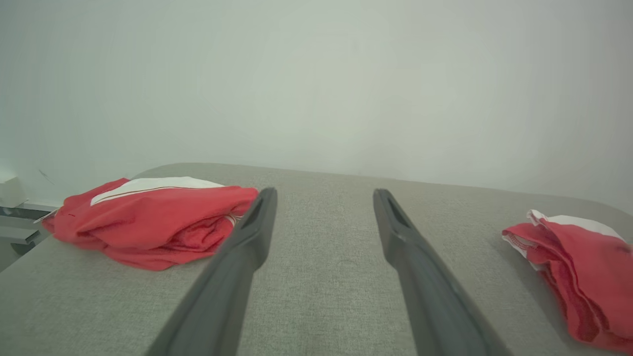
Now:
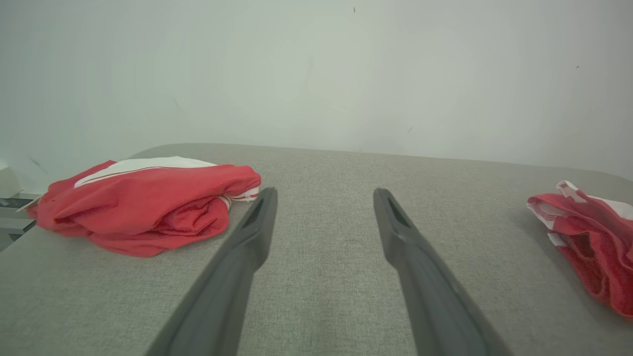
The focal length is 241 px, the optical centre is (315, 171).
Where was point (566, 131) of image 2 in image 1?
[555, 160]
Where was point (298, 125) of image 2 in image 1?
[300, 148]
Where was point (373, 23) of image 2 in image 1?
[371, 57]
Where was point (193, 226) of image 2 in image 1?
[201, 243]
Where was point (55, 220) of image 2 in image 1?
[77, 234]
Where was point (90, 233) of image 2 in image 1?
[105, 246]
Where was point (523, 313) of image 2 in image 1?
[503, 333]
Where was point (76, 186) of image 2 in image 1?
[94, 202]
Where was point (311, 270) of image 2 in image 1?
[308, 287]
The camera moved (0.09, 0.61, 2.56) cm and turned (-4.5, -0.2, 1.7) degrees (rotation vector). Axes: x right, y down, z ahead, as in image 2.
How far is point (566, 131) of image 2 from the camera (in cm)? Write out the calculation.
Match in image 1: (555, 160)
Lens distortion: too large to triangulate
Depth by eye ~ 61.6 cm
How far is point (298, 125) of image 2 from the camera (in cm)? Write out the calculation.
Match in image 1: (300, 148)
Lens distortion: small
Corrected for the turn = (300, 148) rotated by (4.5, 0.2, -1.7) degrees = (300, 129)
Shift in y = 129 - 125 = 4 px, too small to triangulate
Depth by eye ~ 59.4 cm
